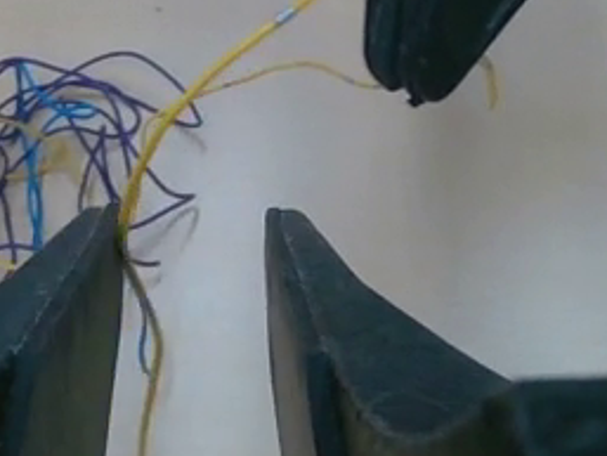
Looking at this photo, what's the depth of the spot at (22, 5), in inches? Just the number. 16.4
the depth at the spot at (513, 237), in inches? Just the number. 15.0
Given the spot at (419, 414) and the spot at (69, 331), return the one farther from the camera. spot at (69, 331)
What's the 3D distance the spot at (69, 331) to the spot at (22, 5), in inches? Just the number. 14.0
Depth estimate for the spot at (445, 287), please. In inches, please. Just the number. 14.7
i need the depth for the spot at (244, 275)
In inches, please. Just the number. 14.7
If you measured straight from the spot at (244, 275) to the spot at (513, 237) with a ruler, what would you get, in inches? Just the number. 4.3
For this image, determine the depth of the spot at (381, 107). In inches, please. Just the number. 15.8
